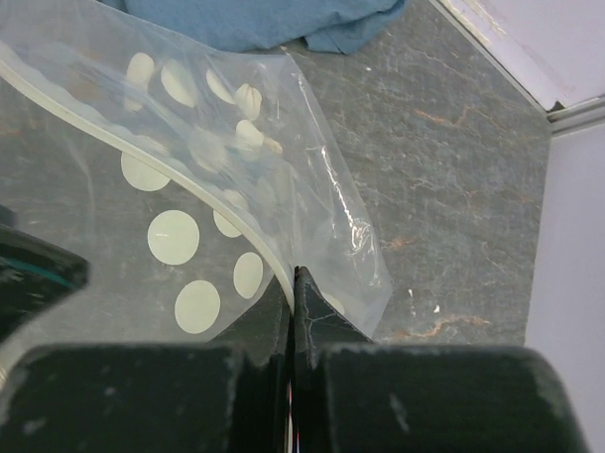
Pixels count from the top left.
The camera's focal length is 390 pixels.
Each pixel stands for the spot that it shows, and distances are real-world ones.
[INFO] the point at column 265, row 80 / the point at column 114, row 159 distance: 0.15 m
[INFO] 3D distance between the point at column 5, row 280 and the point at column 247, row 65: 0.29 m
[INFO] depth of the point at column 5, row 280: 0.11 m
[INFO] range to the point at column 114, row 159: 0.29 m
